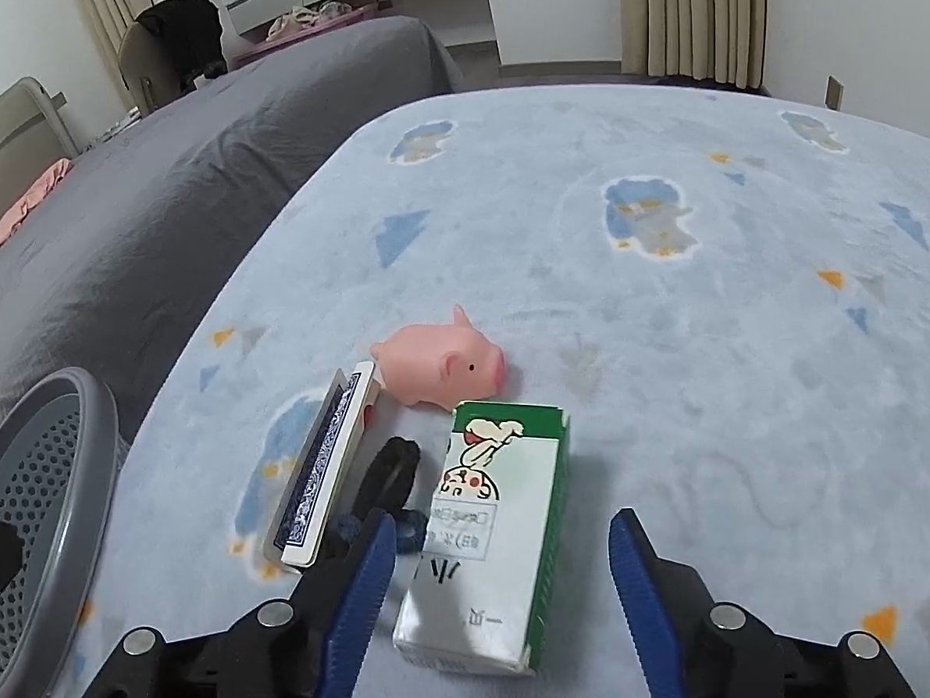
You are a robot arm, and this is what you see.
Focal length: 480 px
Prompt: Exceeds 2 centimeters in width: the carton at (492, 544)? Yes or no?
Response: Yes

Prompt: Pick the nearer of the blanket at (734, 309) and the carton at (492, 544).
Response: The carton

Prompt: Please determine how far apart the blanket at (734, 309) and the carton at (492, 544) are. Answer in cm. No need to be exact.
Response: Approximately 15 centimeters

